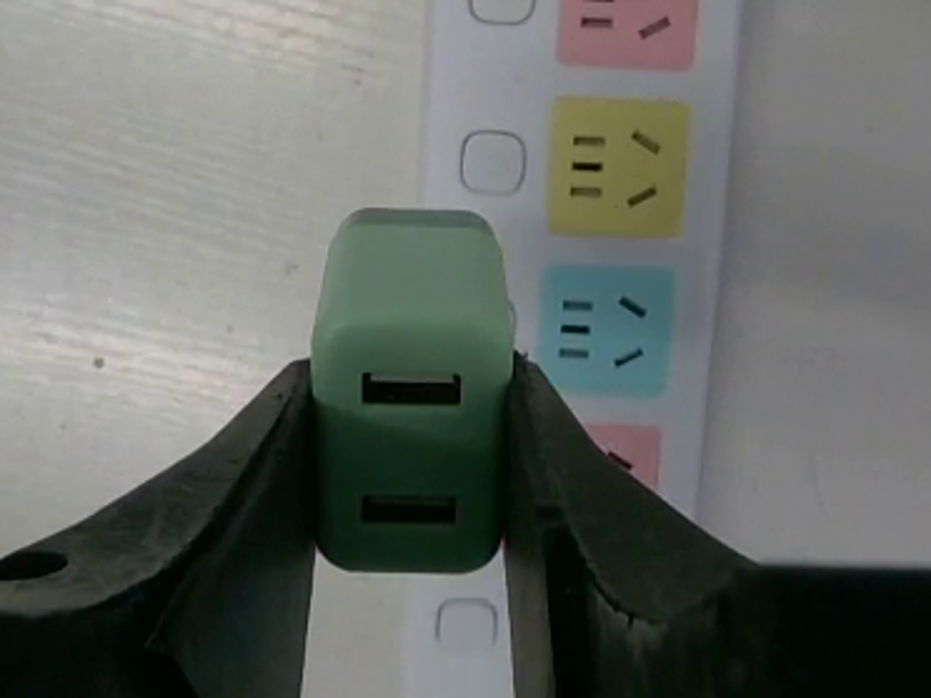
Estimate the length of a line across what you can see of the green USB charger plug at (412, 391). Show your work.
True span ~ 2.4 cm
Edge pixels: (314, 391), (504, 391)
Apparent span = 504 - 314 = 190 px
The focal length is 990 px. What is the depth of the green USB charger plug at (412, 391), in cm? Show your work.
Distance from the camera = focal length * true span / apparent span = 990 * 2.4 / 190 = 12.5 cm
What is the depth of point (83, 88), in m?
0.27
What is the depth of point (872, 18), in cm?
26.7
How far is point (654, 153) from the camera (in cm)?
24.4
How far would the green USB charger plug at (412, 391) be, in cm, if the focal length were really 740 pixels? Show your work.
Distance from the camera = focal length * true span / apparent span = 740 * 2.4 / 190 = 9.3 cm
